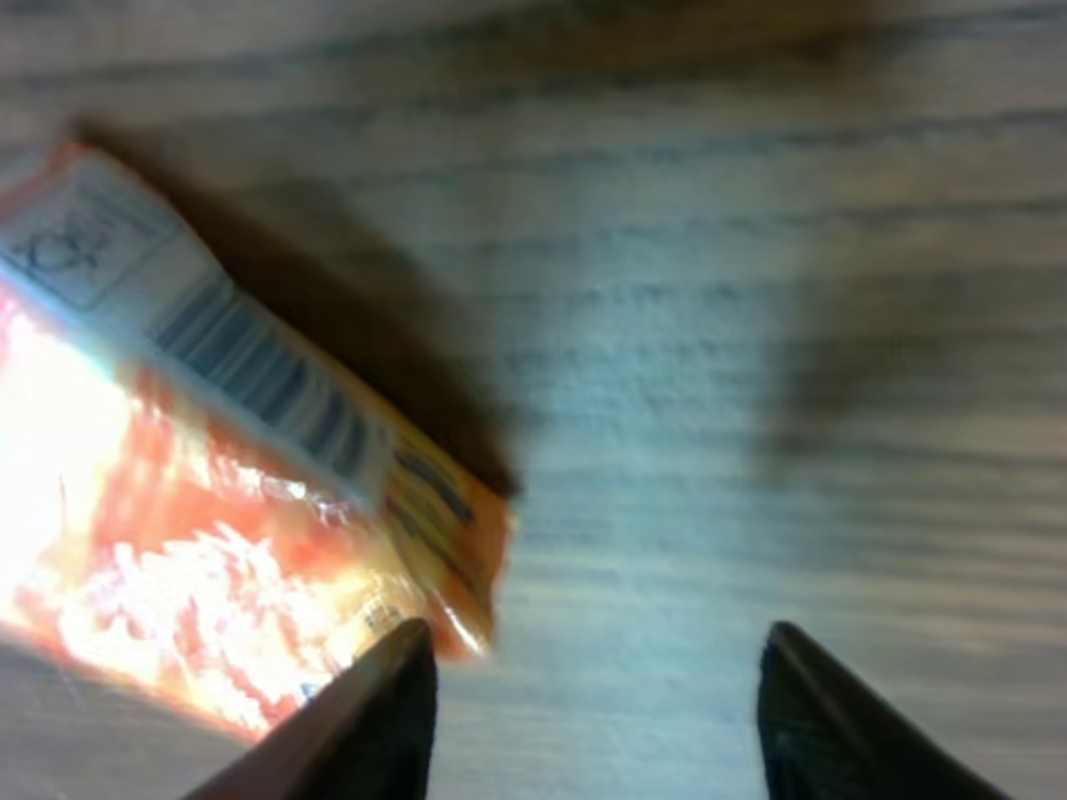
Q: Which side of the image centre is crowded by the snack packet at (178, 510), left or right?
A: Left
Q: Which half of a non-mirrored copy of this photo contains the barcode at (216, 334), left or right?
A: Left
